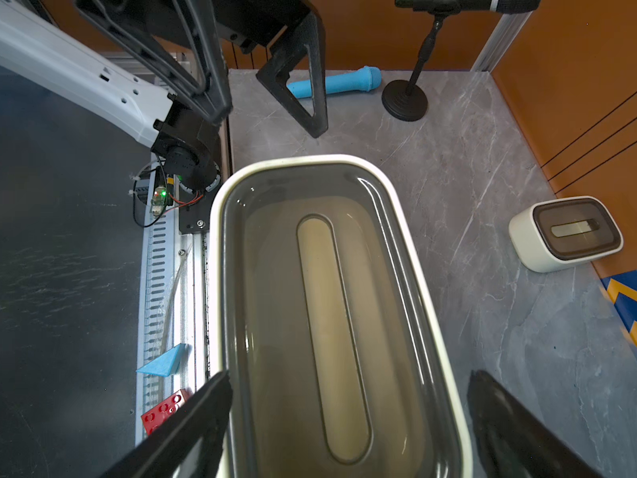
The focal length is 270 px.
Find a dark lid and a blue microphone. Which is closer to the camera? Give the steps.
Dark lid: pixel (333, 289), depth ≈ 15.3 cm
Blue microphone: pixel (333, 85), depth ≈ 60.6 cm
Depths: 15.3 < 60.6
Answer: dark lid
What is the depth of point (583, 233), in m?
0.526
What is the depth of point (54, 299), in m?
0.382
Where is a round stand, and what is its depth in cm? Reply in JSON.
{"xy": [405, 98], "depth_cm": 64.3}
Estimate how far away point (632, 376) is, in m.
0.500
